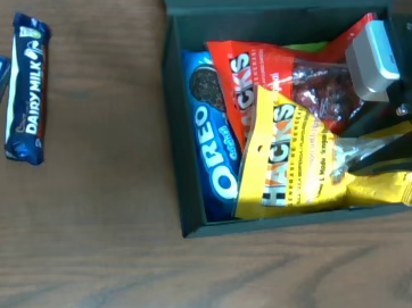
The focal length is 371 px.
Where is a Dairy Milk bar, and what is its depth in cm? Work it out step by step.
Position in the image: (27, 88)
Opposite edges: (9, 88), (46, 90)
Span in pixels = √((46 - 9)² + (90 - 88)²) = 37 px
Actual span ≈ 3.4 cm
Distance = focal length × actual span / span in pixels = 371 × 3.4 / 37 = 34.1 cm
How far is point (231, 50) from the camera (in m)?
0.343
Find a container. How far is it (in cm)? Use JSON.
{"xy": [185, 165], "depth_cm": 31.0}
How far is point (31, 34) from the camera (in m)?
0.351
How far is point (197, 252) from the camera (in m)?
0.346
